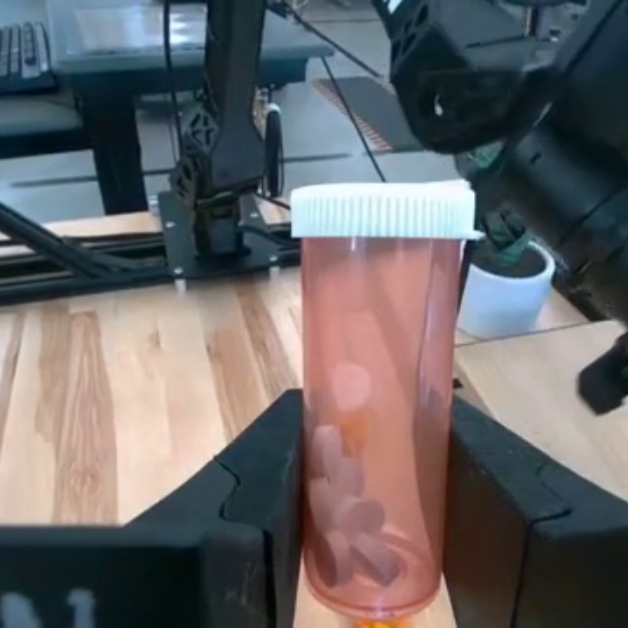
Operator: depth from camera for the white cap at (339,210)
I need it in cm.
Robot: The distance between the lens and the white cap at (339,210) is 7.8 cm.
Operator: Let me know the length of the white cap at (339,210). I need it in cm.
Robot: The actual length of the white cap at (339,210) is close to 2.6 cm.
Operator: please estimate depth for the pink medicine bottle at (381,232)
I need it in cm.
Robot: From the lens, the pink medicine bottle at (381,232) is about 7.8 cm away.
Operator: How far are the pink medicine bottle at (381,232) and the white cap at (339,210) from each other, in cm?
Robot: Between the pink medicine bottle at (381,232) and the white cap at (339,210), the distance is 0.7 cm.
